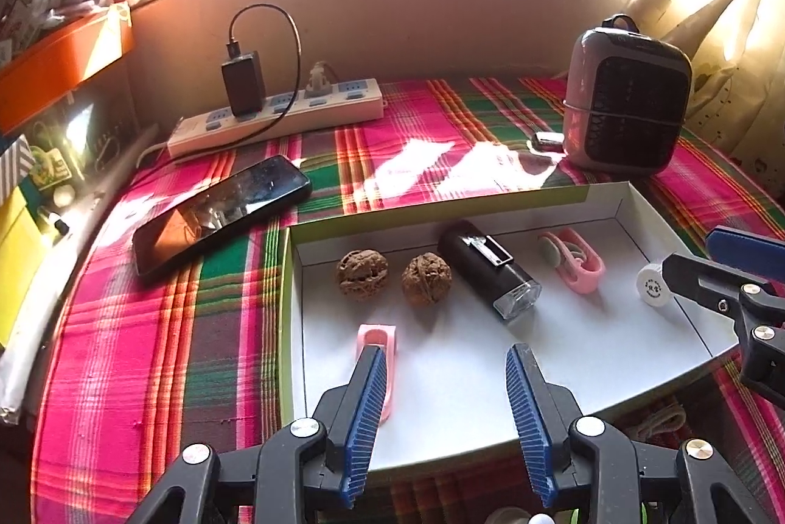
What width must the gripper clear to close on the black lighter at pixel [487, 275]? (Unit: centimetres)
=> 2.9 cm
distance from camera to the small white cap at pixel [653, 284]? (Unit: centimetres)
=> 20.6 cm
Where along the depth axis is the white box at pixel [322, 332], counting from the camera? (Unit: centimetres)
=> 19.7 cm
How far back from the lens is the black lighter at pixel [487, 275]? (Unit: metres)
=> 0.206 m
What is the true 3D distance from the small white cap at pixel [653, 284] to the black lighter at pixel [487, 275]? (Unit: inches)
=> 4.2 in
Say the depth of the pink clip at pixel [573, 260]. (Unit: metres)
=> 0.218 m
